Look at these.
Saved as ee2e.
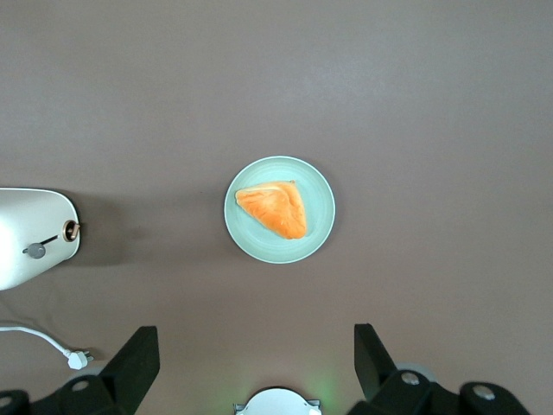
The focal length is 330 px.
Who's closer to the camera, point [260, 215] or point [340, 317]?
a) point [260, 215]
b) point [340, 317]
a) point [260, 215]
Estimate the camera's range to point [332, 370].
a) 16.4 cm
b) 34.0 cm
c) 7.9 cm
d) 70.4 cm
d) 70.4 cm
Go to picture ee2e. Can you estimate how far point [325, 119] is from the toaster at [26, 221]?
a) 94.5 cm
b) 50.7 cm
b) 50.7 cm
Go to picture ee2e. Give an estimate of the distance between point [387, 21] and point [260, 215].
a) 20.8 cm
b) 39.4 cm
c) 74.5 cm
b) 39.4 cm
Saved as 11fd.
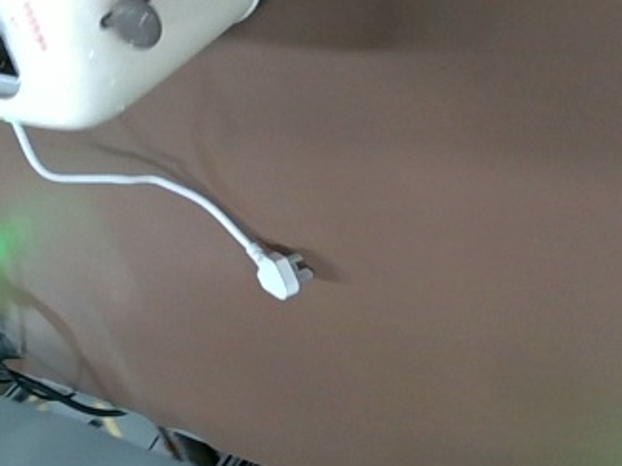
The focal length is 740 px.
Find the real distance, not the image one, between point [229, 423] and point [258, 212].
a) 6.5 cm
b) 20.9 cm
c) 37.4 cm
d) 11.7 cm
c) 37.4 cm
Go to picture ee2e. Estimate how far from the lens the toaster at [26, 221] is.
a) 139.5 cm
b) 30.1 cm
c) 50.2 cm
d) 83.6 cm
c) 50.2 cm
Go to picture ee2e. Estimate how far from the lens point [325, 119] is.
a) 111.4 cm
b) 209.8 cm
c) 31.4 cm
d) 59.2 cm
d) 59.2 cm
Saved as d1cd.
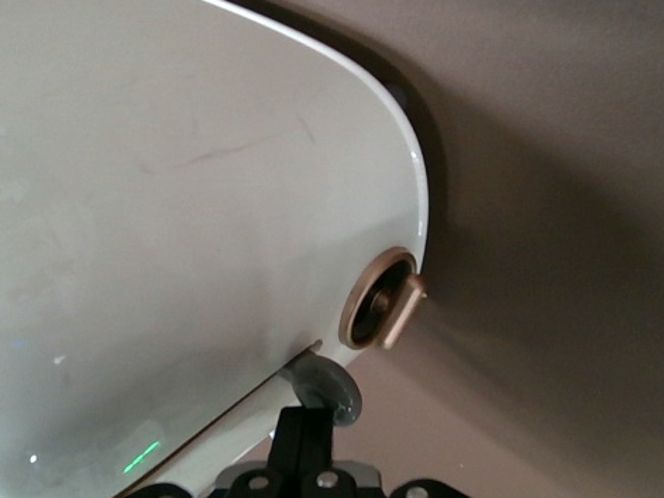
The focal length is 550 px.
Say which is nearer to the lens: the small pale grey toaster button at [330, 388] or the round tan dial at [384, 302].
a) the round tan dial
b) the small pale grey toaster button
b) the small pale grey toaster button
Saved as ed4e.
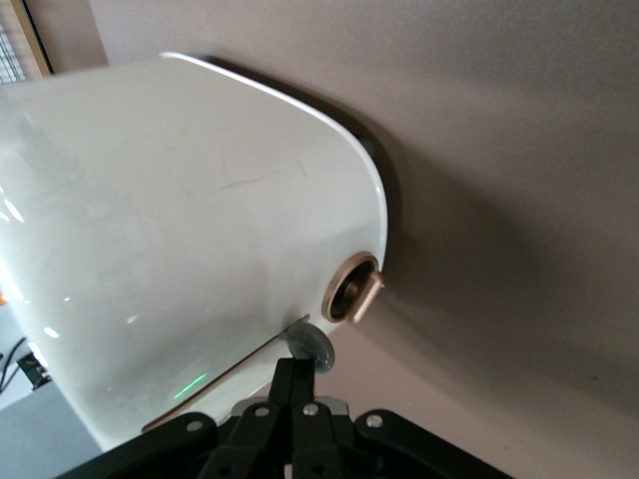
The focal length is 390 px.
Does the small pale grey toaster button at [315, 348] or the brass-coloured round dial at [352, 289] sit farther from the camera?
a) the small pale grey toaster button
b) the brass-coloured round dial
b) the brass-coloured round dial
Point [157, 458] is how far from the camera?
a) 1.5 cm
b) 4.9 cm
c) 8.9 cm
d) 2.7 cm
c) 8.9 cm
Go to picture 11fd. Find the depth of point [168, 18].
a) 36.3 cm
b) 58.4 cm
a) 36.3 cm
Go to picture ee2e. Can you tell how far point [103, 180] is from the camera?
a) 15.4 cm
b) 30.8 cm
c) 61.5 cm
c) 61.5 cm
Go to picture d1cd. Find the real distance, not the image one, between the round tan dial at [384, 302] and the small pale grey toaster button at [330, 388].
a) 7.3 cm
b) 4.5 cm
b) 4.5 cm
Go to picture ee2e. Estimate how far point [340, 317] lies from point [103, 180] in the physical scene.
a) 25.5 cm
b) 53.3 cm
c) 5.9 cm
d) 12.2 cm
b) 53.3 cm
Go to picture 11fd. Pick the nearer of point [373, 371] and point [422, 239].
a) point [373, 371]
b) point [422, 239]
b) point [422, 239]
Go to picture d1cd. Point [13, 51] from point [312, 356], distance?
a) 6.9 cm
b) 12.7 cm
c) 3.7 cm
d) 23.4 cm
b) 12.7 cm
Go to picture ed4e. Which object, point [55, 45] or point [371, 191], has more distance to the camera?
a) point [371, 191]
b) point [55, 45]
b) point [55, 45]
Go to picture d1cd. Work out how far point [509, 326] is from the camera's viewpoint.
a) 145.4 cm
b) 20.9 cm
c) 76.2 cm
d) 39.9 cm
b) 20.9 cm
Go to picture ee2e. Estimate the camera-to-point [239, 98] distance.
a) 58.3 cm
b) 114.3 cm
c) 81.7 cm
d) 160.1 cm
a) 58.3 cm
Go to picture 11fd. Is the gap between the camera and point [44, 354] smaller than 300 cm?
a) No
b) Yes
b) Yes
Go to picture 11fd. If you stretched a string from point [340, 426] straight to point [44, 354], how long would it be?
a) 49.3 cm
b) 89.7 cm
a) 49.3 cm
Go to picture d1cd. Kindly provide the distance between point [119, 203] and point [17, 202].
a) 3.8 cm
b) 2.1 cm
b) 2.1 cm
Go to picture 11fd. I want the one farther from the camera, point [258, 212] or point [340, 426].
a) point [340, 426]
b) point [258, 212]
a) point [340, 426]
